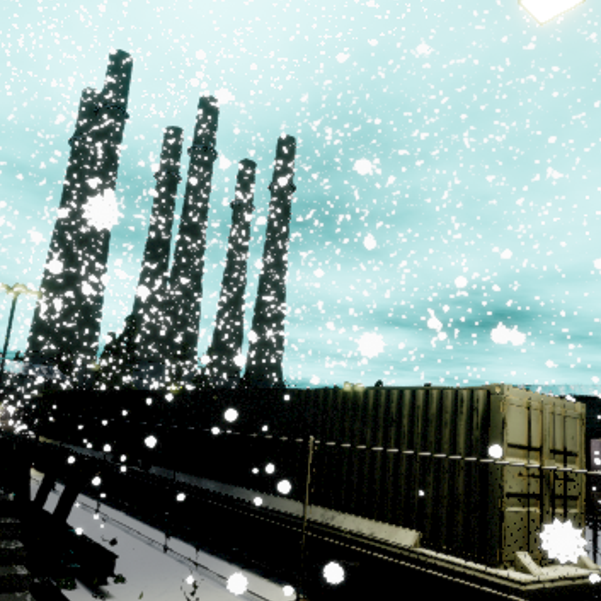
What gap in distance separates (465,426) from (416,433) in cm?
93

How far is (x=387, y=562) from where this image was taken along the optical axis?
30.0 ft

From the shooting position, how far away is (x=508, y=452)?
8.47 meters

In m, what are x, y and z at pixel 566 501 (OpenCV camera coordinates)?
(4.23, 3.32, 9.18)

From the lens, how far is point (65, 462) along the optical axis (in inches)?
343

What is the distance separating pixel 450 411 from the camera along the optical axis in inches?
360

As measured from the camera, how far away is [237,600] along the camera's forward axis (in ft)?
32.8

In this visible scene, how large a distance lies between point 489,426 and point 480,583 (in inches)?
88.3

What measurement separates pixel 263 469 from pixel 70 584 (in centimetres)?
478

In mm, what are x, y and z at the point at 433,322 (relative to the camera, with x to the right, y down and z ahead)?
(2058, 414, 9018)

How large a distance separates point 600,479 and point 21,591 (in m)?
39.7

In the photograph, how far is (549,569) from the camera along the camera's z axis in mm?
8433

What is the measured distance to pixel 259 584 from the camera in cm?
1081

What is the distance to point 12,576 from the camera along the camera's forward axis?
7080 mm

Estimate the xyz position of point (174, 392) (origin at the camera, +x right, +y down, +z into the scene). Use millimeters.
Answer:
(-4020, 2959, 16543)

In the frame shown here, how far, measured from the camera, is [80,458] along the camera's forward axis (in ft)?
26.5
